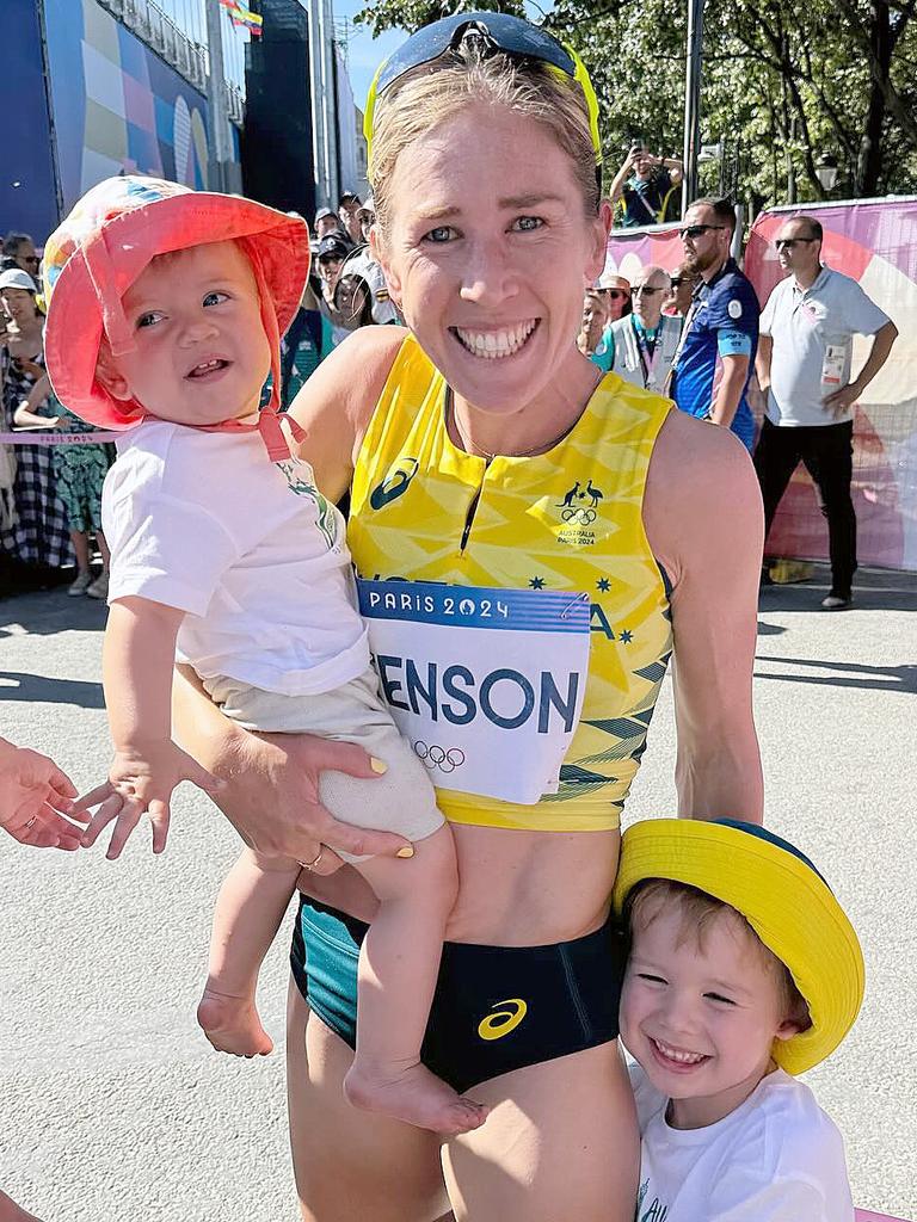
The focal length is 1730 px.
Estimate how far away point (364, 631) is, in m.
1.51
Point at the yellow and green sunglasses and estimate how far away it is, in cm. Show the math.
Location: (500, 42)
Endpoints: (393, 54), (583, 63)
Size in the image = √((583 - 393)² + (63 - 54)²) = 190 px
Real size ≈ 15.8 cm
Distance = focal length · real size / size in the image = 1730 · 15.8 / 190 = 143.9 cm
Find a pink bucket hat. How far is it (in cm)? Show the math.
Location: (124, 255)
Endpoints: (47, 323), (306, 226)
Size in the image = √((306 - 47)² + (323 - 226)²) = 277 px
Real size ≈ 24.0 cm
Distance = focal length · real size / size in the image = 1730 · 24.0 / 277 = 149.9 cm
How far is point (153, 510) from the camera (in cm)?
144.9
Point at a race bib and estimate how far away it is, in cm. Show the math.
Location: (481, 680)
Endpoints: (371, 580), (560, 764)
Size in the image = √((560 - 371)² + (764 - 580)²) = 264 px
Real size ≈ 21.8 cm
Distance = focal length · real size / size in the image = 1730 · 21.8 / 264 = 142.9 cm
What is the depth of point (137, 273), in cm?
147.9
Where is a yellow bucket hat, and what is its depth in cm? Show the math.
Location: (767, 909)
Endpoints: (666, 819), (857, 1012)
Size in the image = √((857 - 666)² + (1012 - 819)²) = 272 px
Real size ≈ 22.5 cm
Distance = focal length · real size / size in the image = 1730 · 22.5 / 272 = 143.1 cm
